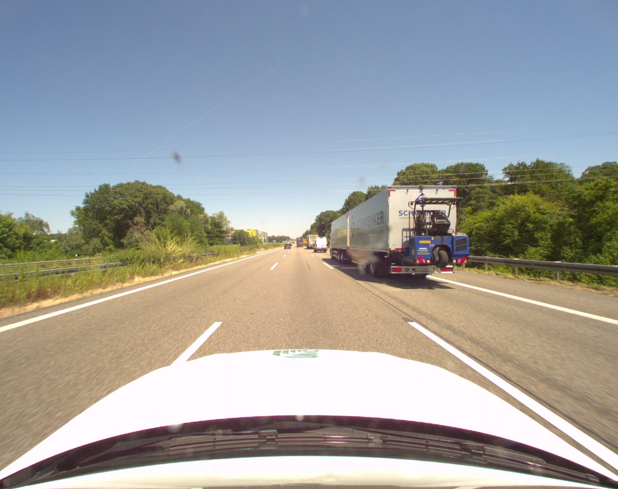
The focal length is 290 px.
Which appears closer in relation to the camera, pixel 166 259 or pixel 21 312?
pixel 21 312

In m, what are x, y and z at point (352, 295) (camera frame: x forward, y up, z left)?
(8.40, -1.47, -1.22)

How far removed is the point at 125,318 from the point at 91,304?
225cm

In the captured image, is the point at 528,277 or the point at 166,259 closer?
the point at 528,277

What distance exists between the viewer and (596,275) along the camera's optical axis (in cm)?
1182

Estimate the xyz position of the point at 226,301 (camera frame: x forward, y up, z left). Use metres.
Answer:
(7.61, -1.51, 2.25)

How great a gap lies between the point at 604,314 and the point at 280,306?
22.2 feet

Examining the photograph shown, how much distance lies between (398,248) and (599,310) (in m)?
4.70

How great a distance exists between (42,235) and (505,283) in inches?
1759

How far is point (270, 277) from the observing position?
13.3m

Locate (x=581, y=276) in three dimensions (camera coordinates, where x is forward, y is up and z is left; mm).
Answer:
(12660, -1315, -11291)

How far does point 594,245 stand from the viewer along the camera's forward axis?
12.8 metres

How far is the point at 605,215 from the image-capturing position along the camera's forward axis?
1248 cm

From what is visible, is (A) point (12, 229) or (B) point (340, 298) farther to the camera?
(A) point (12, 229)

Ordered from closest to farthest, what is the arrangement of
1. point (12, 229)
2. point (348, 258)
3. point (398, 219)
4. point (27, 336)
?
point (27, 336), point (398, 219), point (348, 258), point (12, 229)

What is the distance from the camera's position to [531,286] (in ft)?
33.8

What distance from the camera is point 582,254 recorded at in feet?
43.5

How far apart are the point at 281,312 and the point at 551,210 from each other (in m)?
17.3

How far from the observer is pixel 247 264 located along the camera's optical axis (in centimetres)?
2136

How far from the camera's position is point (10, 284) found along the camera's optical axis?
7.19 metres

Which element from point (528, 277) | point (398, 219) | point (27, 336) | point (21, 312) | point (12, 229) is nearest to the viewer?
point (27, 336)

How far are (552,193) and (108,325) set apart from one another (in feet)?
65.4

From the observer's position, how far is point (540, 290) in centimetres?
941
